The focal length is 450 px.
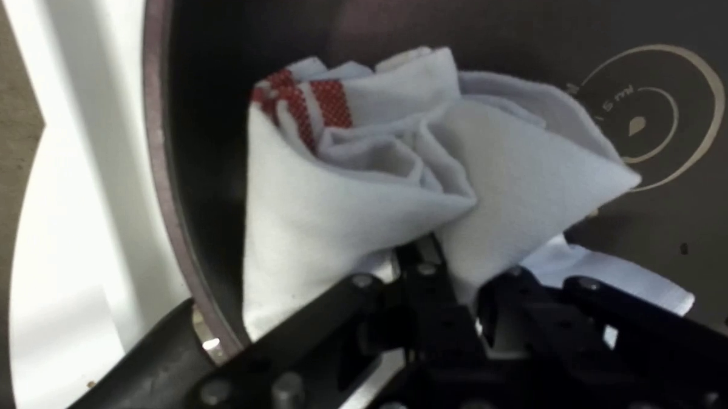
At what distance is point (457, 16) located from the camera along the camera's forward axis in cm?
15.9

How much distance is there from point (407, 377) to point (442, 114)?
84 mm

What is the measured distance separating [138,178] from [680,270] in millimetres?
238

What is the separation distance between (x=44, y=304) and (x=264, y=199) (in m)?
0.155

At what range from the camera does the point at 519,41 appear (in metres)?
0.163

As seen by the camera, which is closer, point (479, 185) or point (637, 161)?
point (479, 185)

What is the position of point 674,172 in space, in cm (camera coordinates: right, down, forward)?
(12.7, -1.3, 18.4)

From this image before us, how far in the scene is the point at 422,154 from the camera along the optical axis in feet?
0.464

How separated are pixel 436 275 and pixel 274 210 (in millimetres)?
52

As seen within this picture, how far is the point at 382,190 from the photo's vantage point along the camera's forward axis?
0.430 feet

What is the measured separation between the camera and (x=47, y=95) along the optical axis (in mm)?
153

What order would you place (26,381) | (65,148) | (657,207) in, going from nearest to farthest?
(65,148), (657,207), (26,381)

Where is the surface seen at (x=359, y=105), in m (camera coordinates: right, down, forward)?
(-0.001, -0.033, 0.146)

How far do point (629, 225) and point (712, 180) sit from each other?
3.5cm

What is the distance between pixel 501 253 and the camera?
0.129 m

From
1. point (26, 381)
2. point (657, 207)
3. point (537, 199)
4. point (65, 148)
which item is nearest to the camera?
point (537, 199)

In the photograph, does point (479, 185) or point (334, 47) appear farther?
point (334, 47)

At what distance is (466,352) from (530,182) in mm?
61

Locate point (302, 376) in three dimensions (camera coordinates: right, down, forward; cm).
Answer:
(-1.2, 3.4, 8.9)

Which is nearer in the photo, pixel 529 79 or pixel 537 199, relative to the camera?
pixel 537 199

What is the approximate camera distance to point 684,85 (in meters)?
0.169

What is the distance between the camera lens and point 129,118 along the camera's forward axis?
0.173 meters

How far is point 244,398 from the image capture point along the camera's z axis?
0.265ft
